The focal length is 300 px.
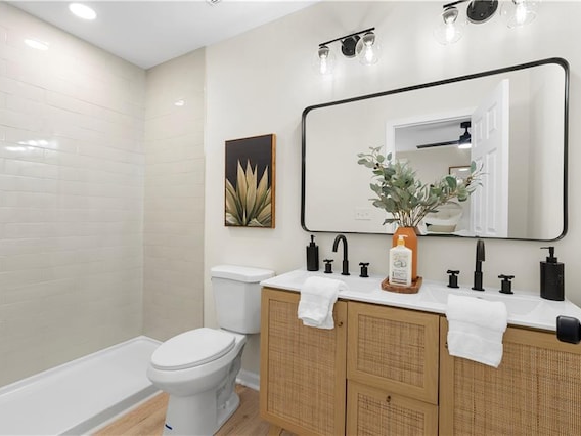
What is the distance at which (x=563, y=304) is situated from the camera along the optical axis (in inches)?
49.1

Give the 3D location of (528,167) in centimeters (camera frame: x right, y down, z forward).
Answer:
(107, -23, 139)

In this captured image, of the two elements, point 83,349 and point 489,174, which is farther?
point 83,349

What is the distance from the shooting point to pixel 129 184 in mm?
2715

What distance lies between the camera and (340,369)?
4.48ft

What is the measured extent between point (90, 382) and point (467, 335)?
2424mm

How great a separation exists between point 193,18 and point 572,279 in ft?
8.50

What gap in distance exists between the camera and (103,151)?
8.27 feet

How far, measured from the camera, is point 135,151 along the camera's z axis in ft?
9.06

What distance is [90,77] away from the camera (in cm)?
241

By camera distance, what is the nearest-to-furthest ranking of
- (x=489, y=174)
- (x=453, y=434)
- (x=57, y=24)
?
1. (x=453, y=434)
2. (x=489, y=174)
3. (x=57, y=24)

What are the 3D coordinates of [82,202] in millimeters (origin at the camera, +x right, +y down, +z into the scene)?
(-1646, -125, 2378)

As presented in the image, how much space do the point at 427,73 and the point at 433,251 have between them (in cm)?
94

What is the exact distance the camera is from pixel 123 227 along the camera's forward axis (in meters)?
2.67

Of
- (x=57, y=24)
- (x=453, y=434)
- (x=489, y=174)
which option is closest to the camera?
(x=453, y=434)

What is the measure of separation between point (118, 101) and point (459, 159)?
8.75 feet

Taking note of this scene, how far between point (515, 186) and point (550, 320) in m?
0.63

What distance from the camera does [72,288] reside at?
2317 mm

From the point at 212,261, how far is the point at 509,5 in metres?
2.31

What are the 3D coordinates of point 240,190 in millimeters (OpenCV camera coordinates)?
(-364, -198, 2217)

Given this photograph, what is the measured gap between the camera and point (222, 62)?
2.33 m

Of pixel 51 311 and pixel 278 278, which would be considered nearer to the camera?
pixel 278 278
